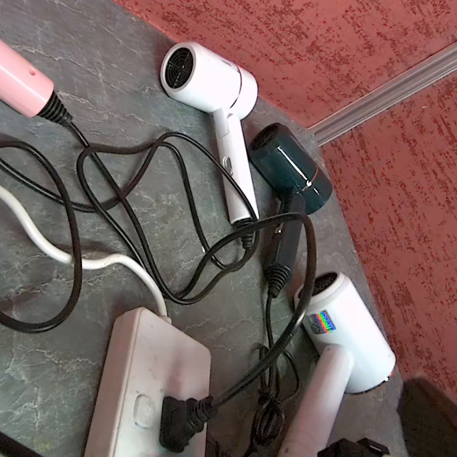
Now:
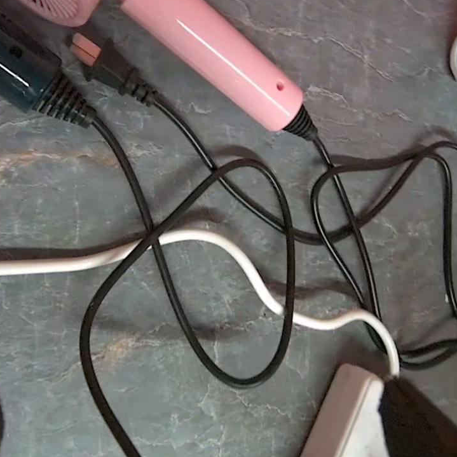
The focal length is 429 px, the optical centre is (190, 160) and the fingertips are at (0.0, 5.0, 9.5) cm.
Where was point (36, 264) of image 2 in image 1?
out of view
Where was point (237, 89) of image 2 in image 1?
out of view
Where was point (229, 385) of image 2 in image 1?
[32, 337]
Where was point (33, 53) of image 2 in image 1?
out of view
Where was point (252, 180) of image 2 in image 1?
[23, 162]
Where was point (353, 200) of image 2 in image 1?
[115, 177]
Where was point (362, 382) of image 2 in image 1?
[135, 314]
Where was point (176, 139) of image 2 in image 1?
out of view
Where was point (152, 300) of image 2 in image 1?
out of view
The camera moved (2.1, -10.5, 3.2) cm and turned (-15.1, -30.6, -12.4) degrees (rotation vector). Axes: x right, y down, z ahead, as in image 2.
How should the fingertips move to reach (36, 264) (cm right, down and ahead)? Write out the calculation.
Match in image 1: out of view, so can't triangulate
Depth ≈ 22.1 cm
Right of the camera ≈ -7.9 cm
Down from the camera ≈ 5.0 cm
Offset = (right, down, depth) - fingertips = (-7.9, 5.0, 22.1) - (0.0, 5.0, 9.5) = (-7.9, 0.0, 12.6) cm
Would the fingertips close on that exact spot? no
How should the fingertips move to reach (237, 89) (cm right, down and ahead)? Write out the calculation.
Match in image 1: out of view, so can't triangulate
Depth ≈ 25.5 cm
Right of the camera ≈ 2.8 cm
Down from the camera ≈ -4.0 cm
Offset = (right, down, depth) - fingertips = (2.8, -4.0, 25.5) - (0.0, 5.0, 9.5) = (2.8, -9.0, 16.0) cm
Would the fingertips close on that exact spot? no
